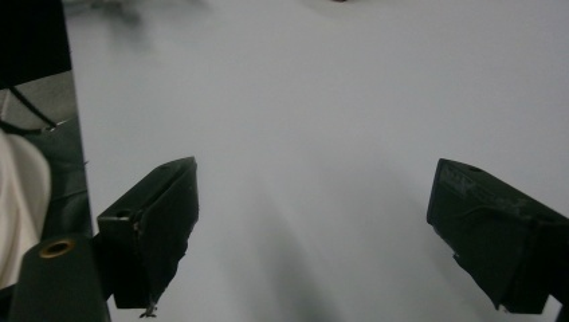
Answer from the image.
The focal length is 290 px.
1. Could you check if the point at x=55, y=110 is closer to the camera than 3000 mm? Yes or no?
yes
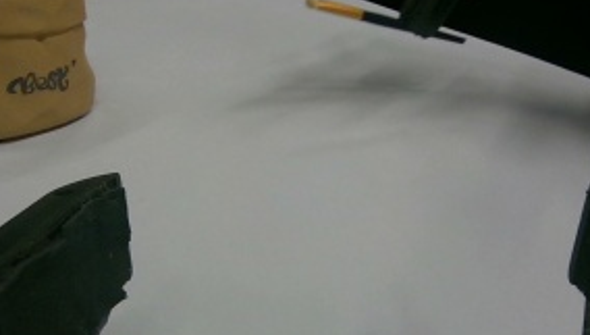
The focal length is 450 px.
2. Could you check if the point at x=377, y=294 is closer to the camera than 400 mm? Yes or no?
yes
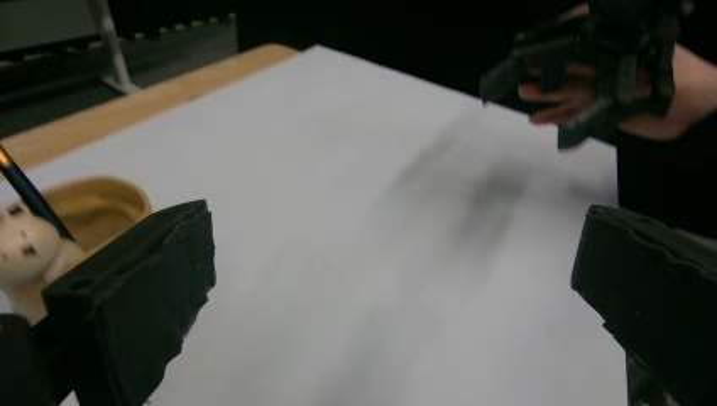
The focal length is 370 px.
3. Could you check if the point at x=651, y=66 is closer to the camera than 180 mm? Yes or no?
no
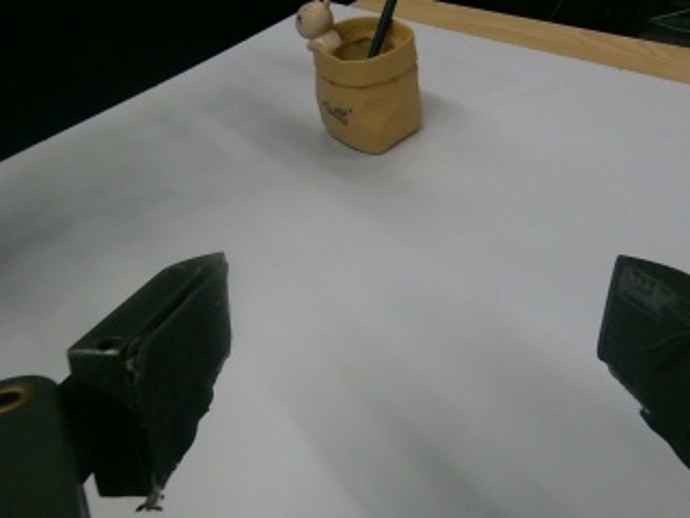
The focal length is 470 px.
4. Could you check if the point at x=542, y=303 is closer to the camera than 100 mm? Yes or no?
no
